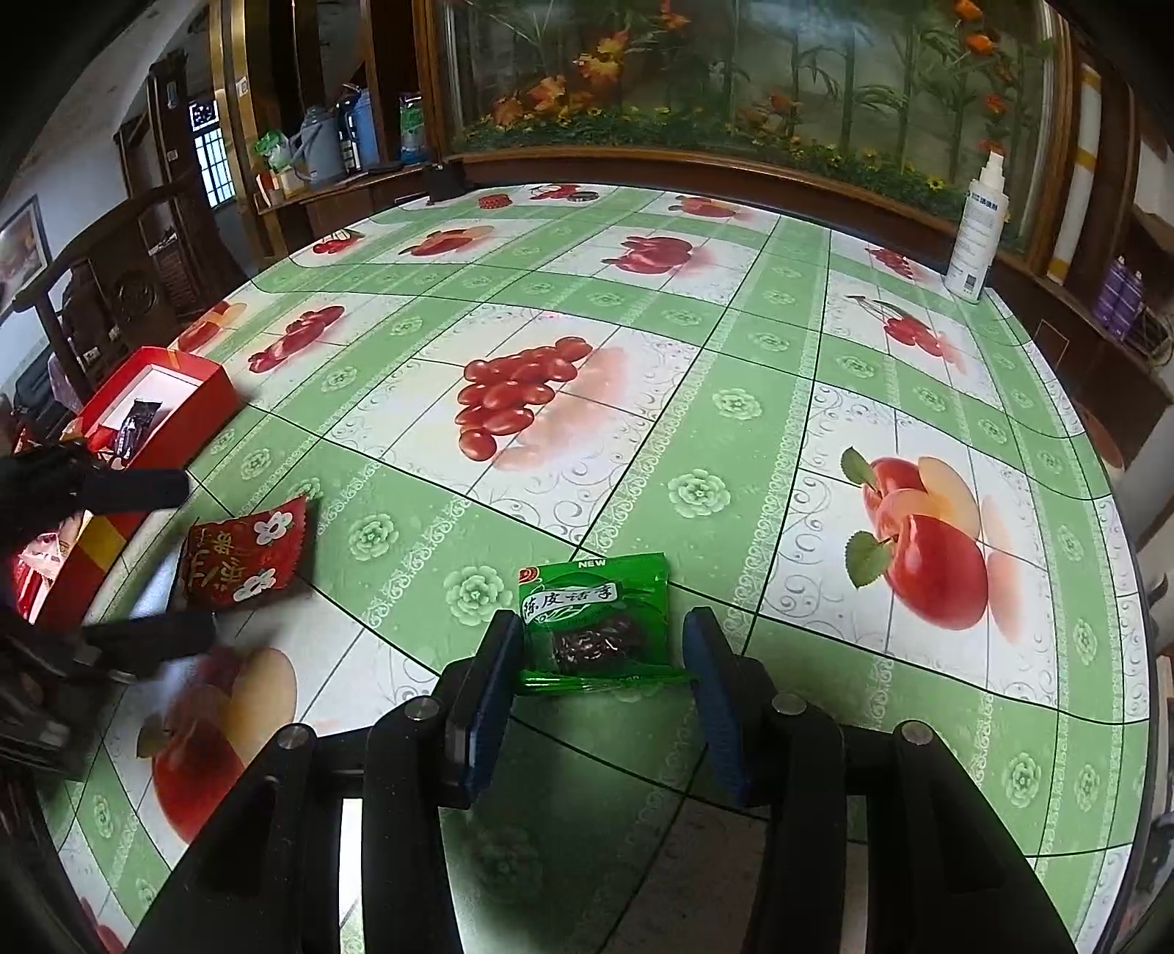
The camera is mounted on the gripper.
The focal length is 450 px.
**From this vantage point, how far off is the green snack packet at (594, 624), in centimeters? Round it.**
Roughly 11cm from the viewpoint.

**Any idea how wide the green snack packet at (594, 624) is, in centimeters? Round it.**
4cm

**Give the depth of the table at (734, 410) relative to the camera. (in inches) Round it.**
Estimated at 7in.

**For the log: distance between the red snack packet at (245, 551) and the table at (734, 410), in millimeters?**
The distance is about 213mm.

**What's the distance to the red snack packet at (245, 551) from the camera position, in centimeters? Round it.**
The camera is 14cm from the red snack packet at (245, 551).

